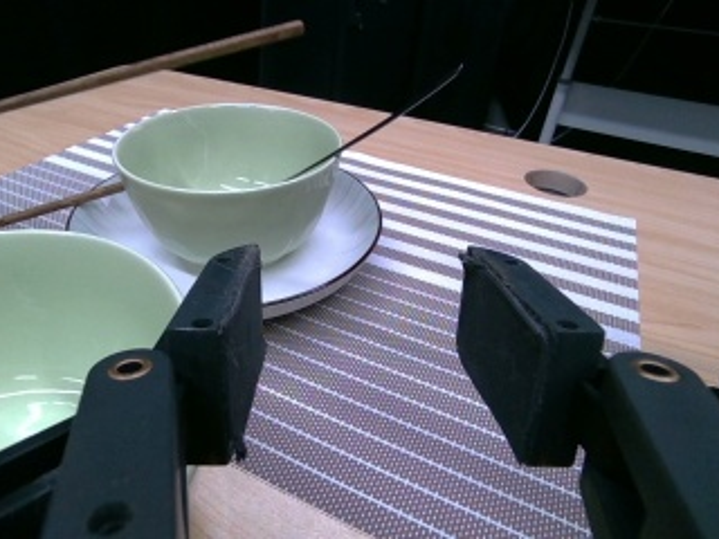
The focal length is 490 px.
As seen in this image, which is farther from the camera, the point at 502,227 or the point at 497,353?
the point at 502,227

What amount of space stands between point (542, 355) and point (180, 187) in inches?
10.56

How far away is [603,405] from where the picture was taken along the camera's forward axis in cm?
7.1

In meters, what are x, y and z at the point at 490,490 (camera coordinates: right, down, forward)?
(0.050, 0.085, 0.191)

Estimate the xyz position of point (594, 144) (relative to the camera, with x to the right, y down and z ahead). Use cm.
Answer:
(91.9, -49.1, 199.2)

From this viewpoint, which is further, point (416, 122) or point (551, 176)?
point (416, 122)

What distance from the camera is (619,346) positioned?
0.262 metres

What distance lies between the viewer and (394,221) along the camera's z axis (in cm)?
34.7

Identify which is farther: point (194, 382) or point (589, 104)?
point (589, 104)

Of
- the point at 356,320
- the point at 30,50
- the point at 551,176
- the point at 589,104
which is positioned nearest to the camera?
the point at 356,320

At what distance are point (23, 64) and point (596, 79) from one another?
1.780 meters

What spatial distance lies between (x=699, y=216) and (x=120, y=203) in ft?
1.377

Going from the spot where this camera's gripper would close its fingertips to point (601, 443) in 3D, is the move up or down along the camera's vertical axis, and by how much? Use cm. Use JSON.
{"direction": "down", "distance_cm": 1.8}

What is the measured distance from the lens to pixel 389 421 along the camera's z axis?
0.212m

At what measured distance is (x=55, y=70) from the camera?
1182 millimetres

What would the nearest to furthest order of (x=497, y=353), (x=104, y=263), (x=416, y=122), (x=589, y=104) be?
(x=497, y=353) → (x=104, y=263) → (x=416, y=122) → (x=589, y=104)

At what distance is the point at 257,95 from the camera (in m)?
0.555

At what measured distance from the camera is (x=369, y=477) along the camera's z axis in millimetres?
190

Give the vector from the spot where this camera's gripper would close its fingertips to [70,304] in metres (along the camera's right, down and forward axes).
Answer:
(-0.100, 0.005, 0.048)

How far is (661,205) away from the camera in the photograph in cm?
39.9

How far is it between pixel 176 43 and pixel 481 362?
1.537 metres

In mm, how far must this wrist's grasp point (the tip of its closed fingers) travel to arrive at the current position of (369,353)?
134

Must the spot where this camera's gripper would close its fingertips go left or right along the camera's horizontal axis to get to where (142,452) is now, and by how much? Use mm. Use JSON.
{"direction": "left", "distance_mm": 24}

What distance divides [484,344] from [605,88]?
1.807 metres

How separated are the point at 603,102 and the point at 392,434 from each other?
68.24 inches

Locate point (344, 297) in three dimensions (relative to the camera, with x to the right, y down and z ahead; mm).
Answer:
(-9, 16, 275)

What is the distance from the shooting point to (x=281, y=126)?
305 millimetres
